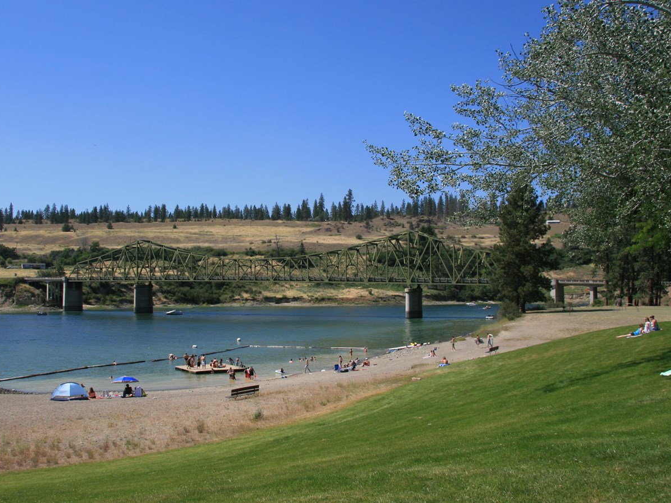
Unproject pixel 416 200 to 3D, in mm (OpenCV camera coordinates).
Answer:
(2152, -1348, 16826)

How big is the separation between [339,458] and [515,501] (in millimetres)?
4533

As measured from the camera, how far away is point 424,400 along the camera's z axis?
17.2 meters

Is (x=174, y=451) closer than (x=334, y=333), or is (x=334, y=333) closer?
(x=174, y=451)

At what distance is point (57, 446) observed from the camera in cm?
1811

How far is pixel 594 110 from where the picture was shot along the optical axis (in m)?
13.6

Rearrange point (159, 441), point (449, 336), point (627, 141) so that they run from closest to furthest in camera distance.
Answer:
point (627, 141), point (159, 441), point (449, 336)

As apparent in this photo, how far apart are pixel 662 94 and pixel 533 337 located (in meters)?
29.9

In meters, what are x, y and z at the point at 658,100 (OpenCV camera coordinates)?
(6.07, -2.84, 12.19)

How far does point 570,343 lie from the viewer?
24408 millimetres

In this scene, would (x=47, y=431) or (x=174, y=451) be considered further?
(x=47, y=431)

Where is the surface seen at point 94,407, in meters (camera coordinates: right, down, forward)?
(-10.30, 6.67, 26.09)

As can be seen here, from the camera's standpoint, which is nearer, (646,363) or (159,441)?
(646,363)

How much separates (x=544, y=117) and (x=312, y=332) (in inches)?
2374

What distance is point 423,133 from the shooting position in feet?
52.6

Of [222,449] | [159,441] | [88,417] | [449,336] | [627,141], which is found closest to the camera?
[627,141]

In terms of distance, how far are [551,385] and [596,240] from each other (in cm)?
520

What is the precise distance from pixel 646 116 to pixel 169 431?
16.2 meters

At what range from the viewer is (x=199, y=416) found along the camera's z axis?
23008 millimetres

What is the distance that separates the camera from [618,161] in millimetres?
12818

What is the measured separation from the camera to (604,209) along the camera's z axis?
15735 mm

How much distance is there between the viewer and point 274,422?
765 inches

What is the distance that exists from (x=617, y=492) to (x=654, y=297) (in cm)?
5654
